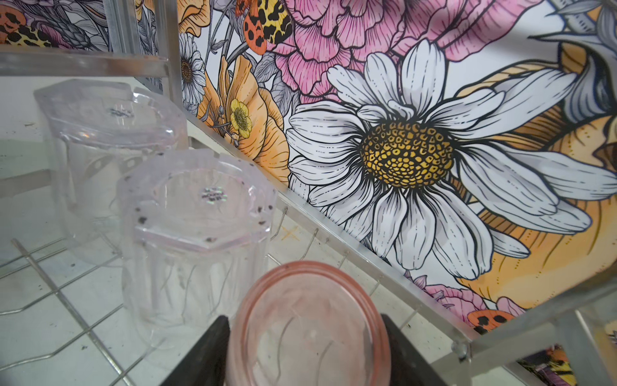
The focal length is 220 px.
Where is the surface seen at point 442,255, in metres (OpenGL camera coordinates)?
(0.183, -0.063, -0.282)

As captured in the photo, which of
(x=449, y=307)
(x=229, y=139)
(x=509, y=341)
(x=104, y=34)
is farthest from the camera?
(x=104, y=34)

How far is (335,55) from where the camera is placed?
10.50 inches

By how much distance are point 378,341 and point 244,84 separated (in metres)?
0.394

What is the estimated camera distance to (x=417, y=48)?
0.719 feet

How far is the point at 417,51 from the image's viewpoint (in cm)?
22.0

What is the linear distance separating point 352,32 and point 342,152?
13.0cm

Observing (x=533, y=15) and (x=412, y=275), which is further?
(x=412, y=275)

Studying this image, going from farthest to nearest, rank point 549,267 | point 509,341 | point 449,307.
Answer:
point 449,307, point 549,267, point 509,341

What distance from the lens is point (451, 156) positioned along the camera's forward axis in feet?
0.775

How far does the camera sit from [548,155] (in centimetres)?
19.4

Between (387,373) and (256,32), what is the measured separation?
393mm

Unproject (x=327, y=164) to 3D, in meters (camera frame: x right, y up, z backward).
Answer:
(0.039, 0.057, -0.329)

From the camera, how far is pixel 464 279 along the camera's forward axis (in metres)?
0.278

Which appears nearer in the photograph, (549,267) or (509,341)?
(509,341)

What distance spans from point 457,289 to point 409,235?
0.088m

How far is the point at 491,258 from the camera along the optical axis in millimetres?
250

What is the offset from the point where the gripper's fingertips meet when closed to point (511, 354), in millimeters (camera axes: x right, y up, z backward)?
(142, -43, -50)

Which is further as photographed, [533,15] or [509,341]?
[533,15]

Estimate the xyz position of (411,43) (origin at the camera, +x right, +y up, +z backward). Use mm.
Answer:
(111, 154, -221)

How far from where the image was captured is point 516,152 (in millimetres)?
205

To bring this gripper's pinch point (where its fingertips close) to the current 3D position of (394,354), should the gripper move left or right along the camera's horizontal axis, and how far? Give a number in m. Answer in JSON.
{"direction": "right", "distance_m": 0.032}

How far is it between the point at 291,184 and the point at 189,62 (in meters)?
0.311

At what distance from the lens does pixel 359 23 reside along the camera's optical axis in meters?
0.240

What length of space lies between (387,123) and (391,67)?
5.5cm

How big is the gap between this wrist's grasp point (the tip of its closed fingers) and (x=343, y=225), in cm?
27.0

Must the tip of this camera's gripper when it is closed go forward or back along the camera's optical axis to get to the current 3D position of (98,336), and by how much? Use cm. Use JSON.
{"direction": "forward", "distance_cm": 6.7}
